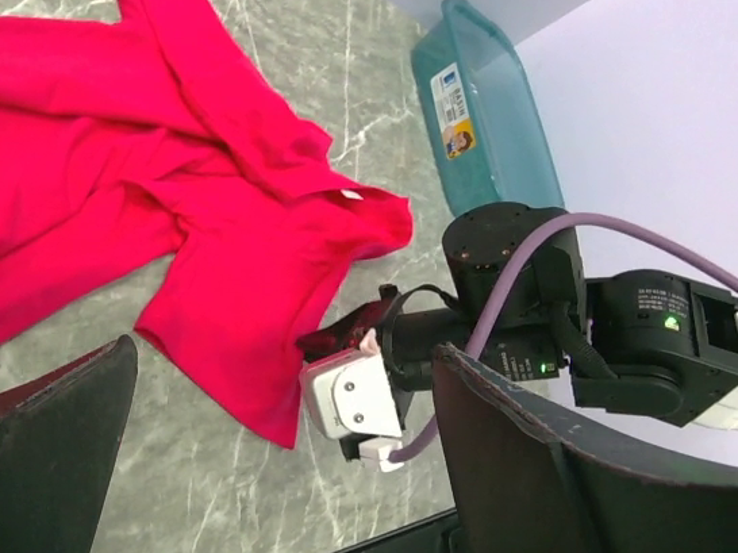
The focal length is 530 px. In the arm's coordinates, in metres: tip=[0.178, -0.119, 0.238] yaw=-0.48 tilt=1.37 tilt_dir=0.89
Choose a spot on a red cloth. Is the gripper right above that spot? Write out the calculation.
Red cloth: pixel (54, 153)
Going straight down, the gripper lands at: (19, 433)
Error right in the image ≈ -0.019 m (as if seen from straight overhead; perspective puts the point's pixel right of the landing spot)
Error up in the image ≈ 0.180 m
Image right, in the arm's axes = (cos(yaw), sin(yaw)) = (cos(-0.48), sin(-0.48)) = (0.887, -0.462)
Image up, in the arm's axes = (-sin(yaw), cos(yaw)) = (0.462, 0.887)
Move = error right × image right + error up × image up = -0.019 × (0.887, -0.462) + 0.180 × (0.462, 0.887) = (0.066, 0.168) m
Target = tip + move = (0.178, -0.119) + (0.066, 0.168) = (0.244, 0.049) m
Distance to move = √(0.066² + 0.168²) = 0.180 m
Lined up (within 0.02 m)? 0.180 ≥ 0.02, so no
